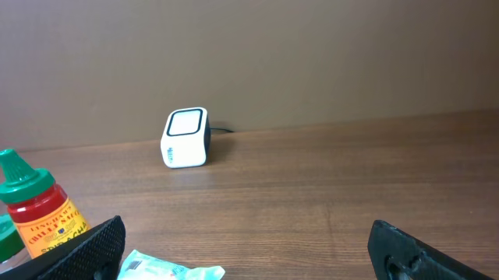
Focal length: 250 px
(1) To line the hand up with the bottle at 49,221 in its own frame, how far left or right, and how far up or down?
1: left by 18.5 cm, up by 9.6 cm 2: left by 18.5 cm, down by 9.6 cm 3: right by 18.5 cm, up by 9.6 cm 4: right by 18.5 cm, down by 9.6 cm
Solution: 2: left by 18.5 cm, down by 9.6 cm
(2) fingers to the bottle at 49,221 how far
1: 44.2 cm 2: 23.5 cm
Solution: 2: 23.5 cm
